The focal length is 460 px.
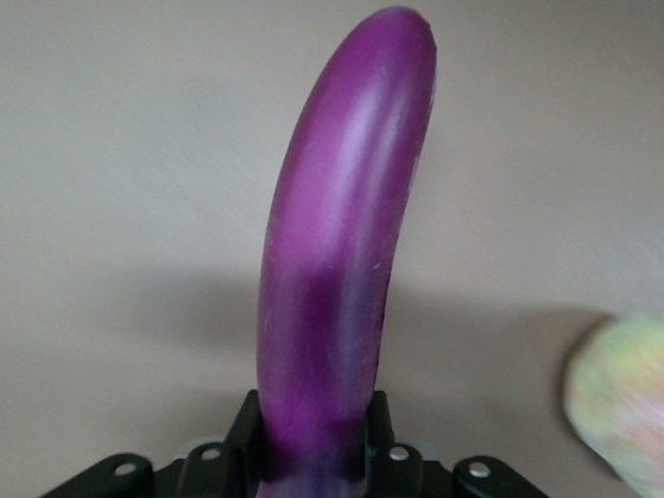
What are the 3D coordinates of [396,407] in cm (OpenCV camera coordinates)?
(3.0, 7.4, 21.5)

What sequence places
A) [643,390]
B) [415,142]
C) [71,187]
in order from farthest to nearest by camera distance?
[71,187] > [643,390] > [415,142]

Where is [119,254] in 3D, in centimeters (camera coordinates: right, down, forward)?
(-9.4, 0.3, 20.5)

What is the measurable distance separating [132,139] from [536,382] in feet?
0.717

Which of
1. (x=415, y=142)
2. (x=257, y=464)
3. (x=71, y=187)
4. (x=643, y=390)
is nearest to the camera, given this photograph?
(x=415, y=142)

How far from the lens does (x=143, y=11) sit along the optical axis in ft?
0.670

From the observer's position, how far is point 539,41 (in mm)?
219

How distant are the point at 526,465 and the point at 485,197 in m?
0.130

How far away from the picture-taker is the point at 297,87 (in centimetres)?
21.0

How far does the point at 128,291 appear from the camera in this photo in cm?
20.5

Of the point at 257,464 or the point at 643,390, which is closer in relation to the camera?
the point at 257,464

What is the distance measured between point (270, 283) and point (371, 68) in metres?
0.057

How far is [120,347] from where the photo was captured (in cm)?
20.5

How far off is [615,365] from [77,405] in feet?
0.746

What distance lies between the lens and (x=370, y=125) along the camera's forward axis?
0.343ft

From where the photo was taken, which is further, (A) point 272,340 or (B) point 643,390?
(B) point 643,390

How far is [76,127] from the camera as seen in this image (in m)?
0.203

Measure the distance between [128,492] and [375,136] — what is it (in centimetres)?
9.9

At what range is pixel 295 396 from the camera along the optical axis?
12.0 centimetres

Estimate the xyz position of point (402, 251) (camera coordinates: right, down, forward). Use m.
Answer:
(0.033, 0.001, 0.215)

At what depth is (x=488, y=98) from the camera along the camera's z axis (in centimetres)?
21.7

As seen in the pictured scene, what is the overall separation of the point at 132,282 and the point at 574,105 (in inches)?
8.85
